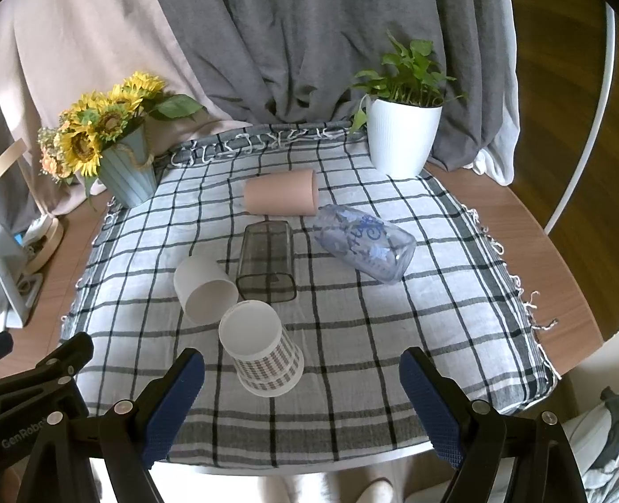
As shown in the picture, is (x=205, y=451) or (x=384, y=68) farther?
(x=384, y=68)

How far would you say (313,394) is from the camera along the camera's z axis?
0.252m

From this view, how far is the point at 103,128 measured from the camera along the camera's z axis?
321 millimetres

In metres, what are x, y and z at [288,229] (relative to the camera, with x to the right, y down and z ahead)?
(-0.026, -0.028, 0.348)

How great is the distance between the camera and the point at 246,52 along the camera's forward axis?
1.399 feet

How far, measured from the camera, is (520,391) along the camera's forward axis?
22.1cm

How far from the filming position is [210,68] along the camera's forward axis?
1.640 feet

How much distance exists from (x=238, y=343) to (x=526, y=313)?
1.219 ft

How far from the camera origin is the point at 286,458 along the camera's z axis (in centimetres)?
20.8

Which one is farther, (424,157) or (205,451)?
(424,157)

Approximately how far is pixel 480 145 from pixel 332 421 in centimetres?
56.5

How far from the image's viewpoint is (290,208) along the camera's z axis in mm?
406

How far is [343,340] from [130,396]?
10.79 inches

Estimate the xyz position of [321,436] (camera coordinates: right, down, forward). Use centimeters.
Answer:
(1.3, 17.9, 22.2)

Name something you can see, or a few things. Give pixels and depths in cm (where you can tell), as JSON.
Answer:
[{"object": "grey-and-white checked cloth", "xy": [386, 326], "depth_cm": 30.0}, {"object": "round wooden table", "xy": [515, 220], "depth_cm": 42.4}, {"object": "white ribbed pot", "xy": [404, 140], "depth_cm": 43.3}, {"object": "pale blue ribbed pot", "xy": [120, 166], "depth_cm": 42.2}, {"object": "smoky clear square-sided tumbler", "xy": [266, 257]}]

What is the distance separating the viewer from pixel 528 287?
32.1 centimetres

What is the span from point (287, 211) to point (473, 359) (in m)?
0.329

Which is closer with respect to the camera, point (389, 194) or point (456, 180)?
point (389, 194)
